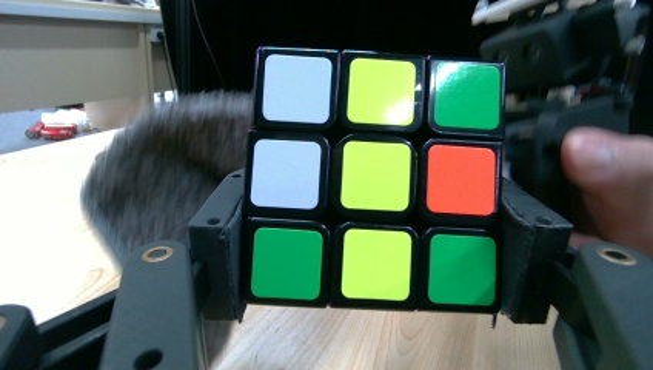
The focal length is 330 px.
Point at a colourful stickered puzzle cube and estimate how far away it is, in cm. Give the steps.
Location: (373, 235)
Edge pixels: (246, 175), (500, 184)
Size in the image = sqrt((500 - 246)^2 + (184 - 175)^2) = 254 px
Real size: about 6.3 cm
Distance = focal length * real size / size in the image = 330 * 6.3 / 254 = 8.2 cm
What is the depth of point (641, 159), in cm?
12.4
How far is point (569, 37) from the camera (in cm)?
14.4
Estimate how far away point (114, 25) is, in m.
1.45
